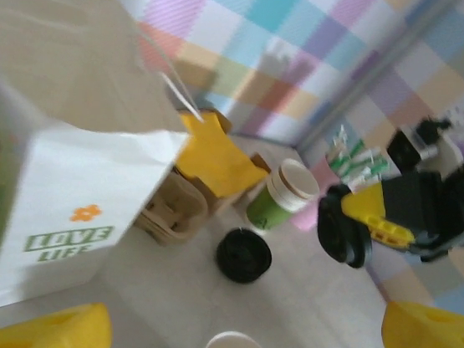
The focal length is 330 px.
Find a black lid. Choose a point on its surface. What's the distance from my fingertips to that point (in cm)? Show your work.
Where the fingertips would meet: at (245, 320), depth ≈ 9.3 cm
Black lid: at (242, 253), depth ≈ 56.0 cm
Ahead = object depth - fingertip depth = 56.0 - 9.3 = 46.7 cm
Right of the fingertips ≈ 0.0 cm
Down from the fingertips ≈ 6.2 cm
Total distance = √(ahead² + right² + down²) = √(46.7² + 0.0² + 6.2²) = 47.1 cm
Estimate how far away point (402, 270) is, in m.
0.82
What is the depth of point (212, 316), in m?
0.48
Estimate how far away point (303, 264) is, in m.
0.69
